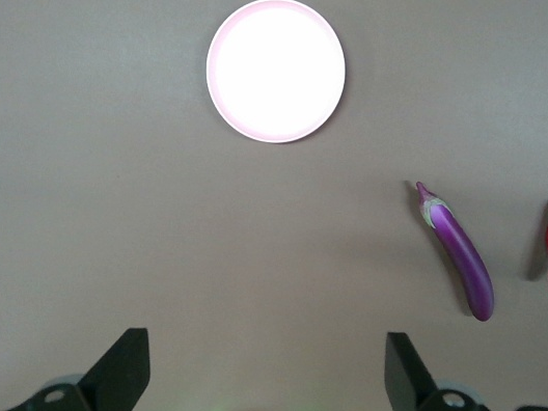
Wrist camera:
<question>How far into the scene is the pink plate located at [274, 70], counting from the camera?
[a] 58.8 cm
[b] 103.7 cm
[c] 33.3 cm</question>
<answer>[a] 58.8 cm</answer>
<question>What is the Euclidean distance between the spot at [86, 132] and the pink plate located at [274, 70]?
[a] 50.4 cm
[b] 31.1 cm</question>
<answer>[b] 31.1 cm</answer>
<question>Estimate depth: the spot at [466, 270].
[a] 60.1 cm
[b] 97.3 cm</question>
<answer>[a] 60.1 cm</answer>
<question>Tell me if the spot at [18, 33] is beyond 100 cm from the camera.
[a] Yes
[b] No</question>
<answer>[b] No</answer>
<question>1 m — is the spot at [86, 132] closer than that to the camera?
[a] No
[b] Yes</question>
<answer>[b] Yes</answer>
